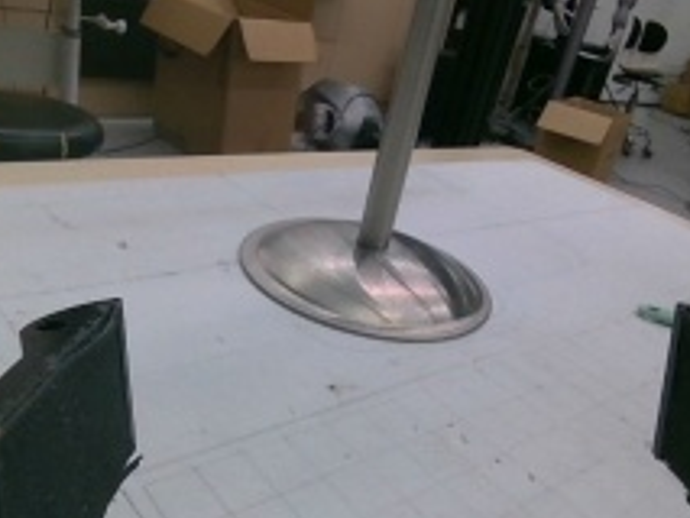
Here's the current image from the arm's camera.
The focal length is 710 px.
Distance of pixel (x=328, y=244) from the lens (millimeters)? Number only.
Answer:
422
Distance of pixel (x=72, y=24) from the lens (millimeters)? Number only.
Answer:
1916
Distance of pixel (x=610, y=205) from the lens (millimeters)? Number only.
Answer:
683
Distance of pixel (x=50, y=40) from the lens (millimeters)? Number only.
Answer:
1959
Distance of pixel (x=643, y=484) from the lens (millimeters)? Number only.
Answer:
291
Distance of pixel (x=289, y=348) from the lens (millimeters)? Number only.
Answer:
330
